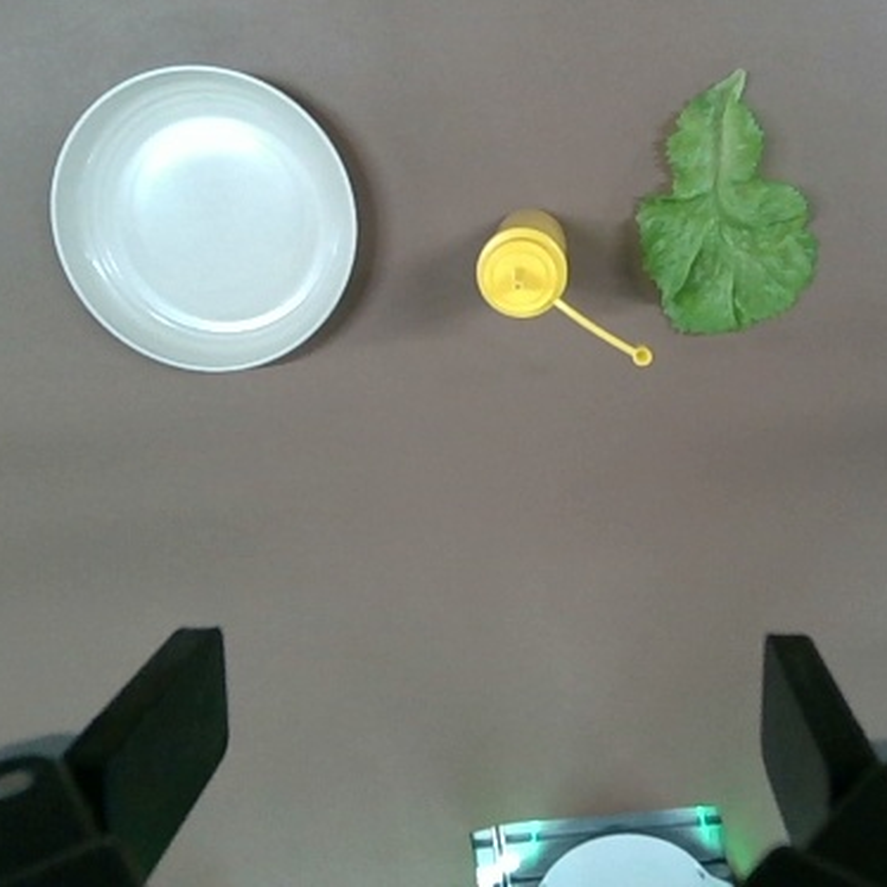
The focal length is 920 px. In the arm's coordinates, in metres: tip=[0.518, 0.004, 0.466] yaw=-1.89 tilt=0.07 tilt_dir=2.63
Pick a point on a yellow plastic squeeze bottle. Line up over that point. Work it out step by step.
Yellow plastic squeeze bottle: pixel (522, 271)
Where the gripper would land: (549, 282)
Error right in the image: about -0.010 m
Error up in the image: about 0.028 m
Image right, in the arm's axes = (cos(yaw), sin(yaw)) = (cos(-1.89), sin(-1.89)) = (-0.314, -0.949)
Image up, in the arm's axes = (-sin(yaw), cos(yaw)) = (0.949, -0.314)
Move = error right * image right + error up * image up = -0.010 * (-0.314, -0.949) + 0.028 * (0.949, -0.314) = (0.030, 0.001) m
Goal = tip + move = (0.518, 0.004) + (0.030, 0.001) = (0.548, 0.005) m
Length of the move = sqrt(0.030^2 + 0.001^2) = 0.030 m
Lined up before moving (within 0.02 m)? 0.030 >= 0.02, so no
